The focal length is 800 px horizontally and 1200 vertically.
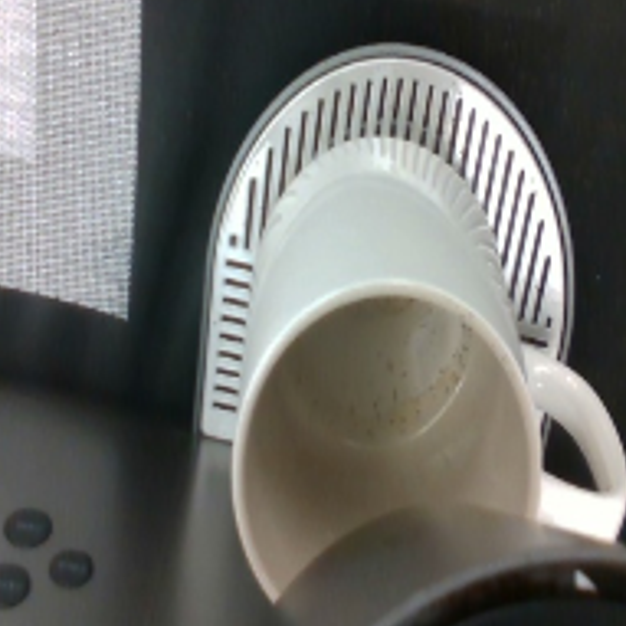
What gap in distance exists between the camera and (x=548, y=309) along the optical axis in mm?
325

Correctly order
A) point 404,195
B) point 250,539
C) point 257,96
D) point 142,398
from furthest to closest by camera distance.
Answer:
point 142,398 → point 257,96 → point 404,195 → point 250,539

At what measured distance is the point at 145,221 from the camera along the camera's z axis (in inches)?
13.56

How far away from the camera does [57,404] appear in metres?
0.350

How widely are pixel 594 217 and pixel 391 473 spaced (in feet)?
0.365

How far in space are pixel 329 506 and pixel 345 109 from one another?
10.1cm

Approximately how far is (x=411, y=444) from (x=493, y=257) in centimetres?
6.5

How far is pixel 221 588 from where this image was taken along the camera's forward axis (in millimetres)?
293

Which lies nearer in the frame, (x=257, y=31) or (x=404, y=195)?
(x=404, y=195)

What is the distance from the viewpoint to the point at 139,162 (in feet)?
1.108

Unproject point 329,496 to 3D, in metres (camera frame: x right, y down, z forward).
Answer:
(0.006, 0.048, 0.313)

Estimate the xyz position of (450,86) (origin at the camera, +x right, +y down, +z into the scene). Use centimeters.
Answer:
(5.2, -5.7, 30.1)

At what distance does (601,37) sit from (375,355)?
0.122 metres

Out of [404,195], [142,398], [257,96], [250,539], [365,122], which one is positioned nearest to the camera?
[250,539]

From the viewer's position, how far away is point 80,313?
35.8cm

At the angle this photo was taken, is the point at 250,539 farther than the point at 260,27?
No

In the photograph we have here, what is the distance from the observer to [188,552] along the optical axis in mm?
302

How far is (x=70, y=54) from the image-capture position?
32.8cm

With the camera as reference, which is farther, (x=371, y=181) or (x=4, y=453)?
(x=4, y=453)

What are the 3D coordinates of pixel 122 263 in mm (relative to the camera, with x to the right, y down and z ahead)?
(-82, -14, 350)

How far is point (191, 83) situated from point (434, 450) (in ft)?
0.457

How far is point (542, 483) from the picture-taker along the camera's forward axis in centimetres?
25.7

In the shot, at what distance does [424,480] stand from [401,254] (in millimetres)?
93
